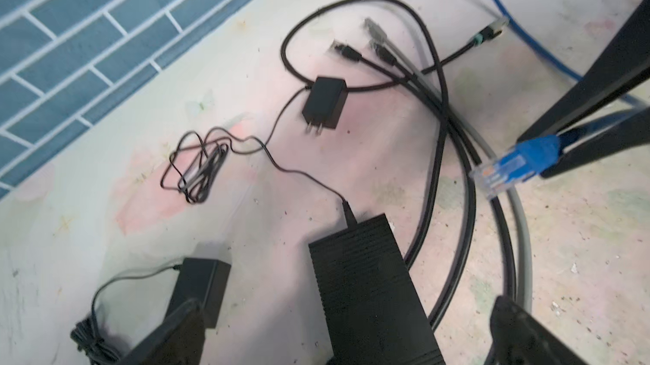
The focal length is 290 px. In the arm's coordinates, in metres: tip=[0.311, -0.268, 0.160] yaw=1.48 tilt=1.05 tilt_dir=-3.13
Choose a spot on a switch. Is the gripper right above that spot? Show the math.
Switch: pixel (372, 286)
Going straight down, the gripper lands at: (376, 329)
Offset right in the image ≈ -0.001 m
Offset up in the image ≈ 0.025 m
Image right, in the arm's axes = (cos(yaw), sin(yaw)) = (cos(1.48), sin(1.48)) = (0.091, 0.996)
Image up, in the arm's axes = (-sin(yaw), cos(yaw)) = (-0.996, 0.091)
Move = offset right × image right + offset up × image up = -0.001 × (0.091, 0.996) + 0.025 × (-0.996, 0.091) = (-0.025, 0.001) m
New position = tip + move = (0.311, -0.268) + (-0.025, 0.001) = (0.286, -0.267) m
Distance to move = √((-0.025)² + 0.001²) = 0.025 m
Lined up (within 0.02 m)? 0.025 ≥ 0.02, so no
